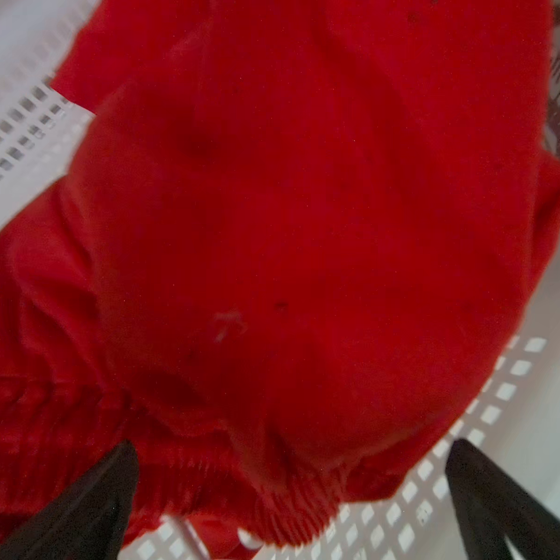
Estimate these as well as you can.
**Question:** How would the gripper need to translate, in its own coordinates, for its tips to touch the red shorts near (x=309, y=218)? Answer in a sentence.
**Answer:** Relative to the jaws and in their own frame, the red shorts near (x=309, y=218) is 7 millimetres to the right, 54 millimetres up and 46 millimetres forward.

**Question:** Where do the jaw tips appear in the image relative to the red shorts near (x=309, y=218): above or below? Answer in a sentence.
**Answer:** In the image, the jaw tips are below the red shorts near (x=309, y=218).

